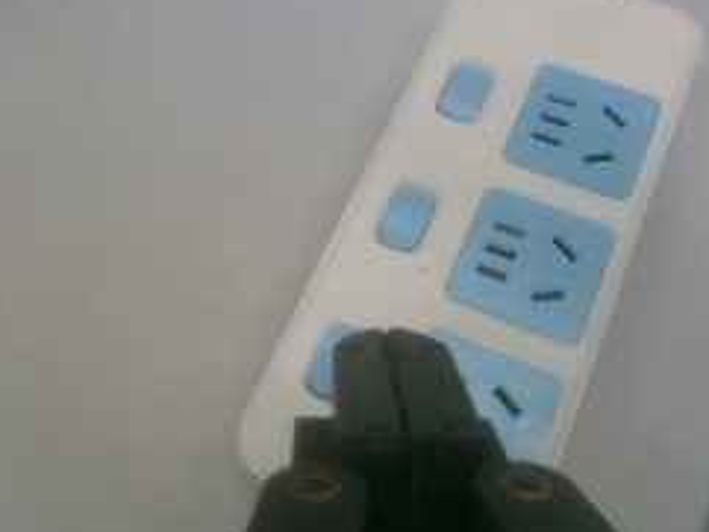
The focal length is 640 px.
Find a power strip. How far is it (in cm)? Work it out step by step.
Pixel: (354, 280)
Edges: (352, 202), (616, 294)
Span in pixels = √((616 - 352)² + (294 - 202)²) = 280 px
Actual span ≈ 6.9 cm
Depth = focal length × actual span / span in pixels = 640 × 6.9 / 280 = 15.8 cm
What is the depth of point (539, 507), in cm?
6.9
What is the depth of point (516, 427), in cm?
14.4
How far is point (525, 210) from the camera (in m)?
0.16
